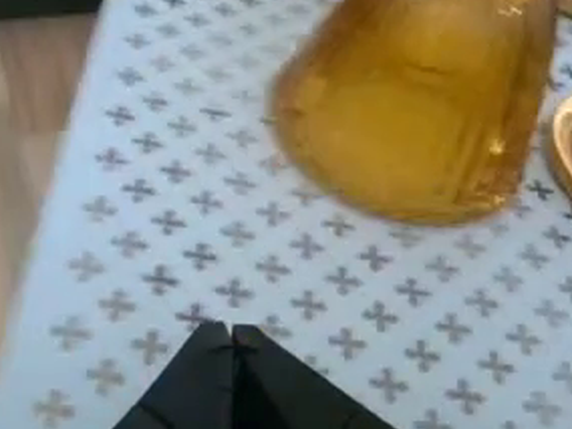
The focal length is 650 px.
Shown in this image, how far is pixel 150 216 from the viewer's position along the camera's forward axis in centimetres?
14.4

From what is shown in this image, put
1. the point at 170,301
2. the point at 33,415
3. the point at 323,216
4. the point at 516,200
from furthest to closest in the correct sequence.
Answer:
the point at 516,200
the point at 323,216
the point at 170,301
the point at 33,415

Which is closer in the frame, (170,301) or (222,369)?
(222,369)

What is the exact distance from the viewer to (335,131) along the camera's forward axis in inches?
6.42

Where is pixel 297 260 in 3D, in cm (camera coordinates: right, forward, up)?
(0.2, 14.7, -1.0)

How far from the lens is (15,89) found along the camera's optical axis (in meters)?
0.352

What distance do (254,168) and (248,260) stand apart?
0.029 meters

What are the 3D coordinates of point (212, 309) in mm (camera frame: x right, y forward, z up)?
(-15, 133, -19)

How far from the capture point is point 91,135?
6.12 inches

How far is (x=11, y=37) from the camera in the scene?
37.9cm

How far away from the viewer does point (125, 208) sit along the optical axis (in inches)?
5.67

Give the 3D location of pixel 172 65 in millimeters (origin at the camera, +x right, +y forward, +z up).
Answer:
(-32, 180, 41)

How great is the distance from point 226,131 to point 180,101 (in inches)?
0.61

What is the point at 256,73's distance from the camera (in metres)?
0.187

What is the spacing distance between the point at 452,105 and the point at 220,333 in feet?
0.279

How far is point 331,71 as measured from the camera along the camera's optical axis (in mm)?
163

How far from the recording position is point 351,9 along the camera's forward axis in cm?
16.3

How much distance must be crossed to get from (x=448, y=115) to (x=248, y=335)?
0.082 meters

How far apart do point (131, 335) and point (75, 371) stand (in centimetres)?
1.3

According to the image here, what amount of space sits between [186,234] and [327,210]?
3.6 cm

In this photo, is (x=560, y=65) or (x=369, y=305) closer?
(x=369, y=305)

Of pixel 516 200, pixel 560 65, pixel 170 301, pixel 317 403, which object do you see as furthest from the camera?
pixel 560 65

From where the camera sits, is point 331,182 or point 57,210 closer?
point 57,210
